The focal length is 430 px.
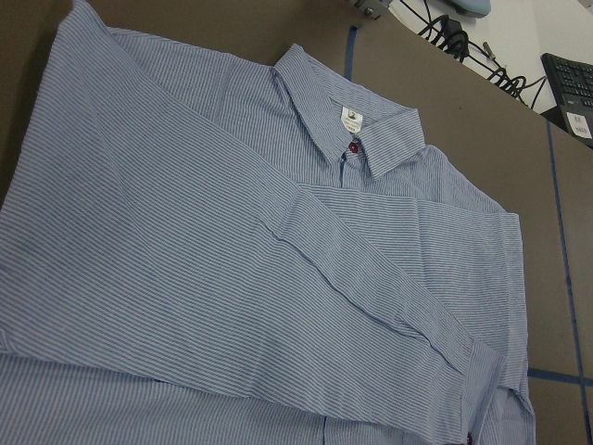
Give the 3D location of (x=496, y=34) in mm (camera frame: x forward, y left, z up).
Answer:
(911, -422, 403)

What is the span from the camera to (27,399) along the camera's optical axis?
0.794ft

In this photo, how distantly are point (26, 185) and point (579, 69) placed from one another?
4.094 ft

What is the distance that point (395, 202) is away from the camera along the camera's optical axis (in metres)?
0.445

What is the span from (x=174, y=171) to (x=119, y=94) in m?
0.070

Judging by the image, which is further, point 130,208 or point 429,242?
point 429,242

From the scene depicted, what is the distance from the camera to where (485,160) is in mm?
568

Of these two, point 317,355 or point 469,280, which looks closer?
point 317,355

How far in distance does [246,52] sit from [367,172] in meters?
0.164

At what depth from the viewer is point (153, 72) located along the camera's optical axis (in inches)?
13.47

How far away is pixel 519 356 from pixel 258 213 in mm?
337

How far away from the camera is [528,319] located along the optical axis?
524mm

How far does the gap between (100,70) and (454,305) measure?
390 mm

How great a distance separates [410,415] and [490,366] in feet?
0.428

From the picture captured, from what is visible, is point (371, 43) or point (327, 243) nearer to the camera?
point (327, 243)

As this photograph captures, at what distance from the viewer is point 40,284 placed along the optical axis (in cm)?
25.7

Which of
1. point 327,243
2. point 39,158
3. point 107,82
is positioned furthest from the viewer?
point 327,243

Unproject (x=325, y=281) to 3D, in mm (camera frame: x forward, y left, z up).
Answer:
(369, -25, -48)

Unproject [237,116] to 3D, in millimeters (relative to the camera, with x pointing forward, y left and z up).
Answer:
(372, 51, 94)

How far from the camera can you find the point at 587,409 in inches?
21.22

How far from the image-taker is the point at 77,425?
250 millimetres

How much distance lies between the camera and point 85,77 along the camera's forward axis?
0.308 meters

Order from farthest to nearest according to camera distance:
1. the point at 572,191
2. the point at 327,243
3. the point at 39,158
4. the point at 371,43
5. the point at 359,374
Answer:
the point at 572,191 → the point at 371,43 → the point at 327,243 → the point at 359,374 → the point at 39,158
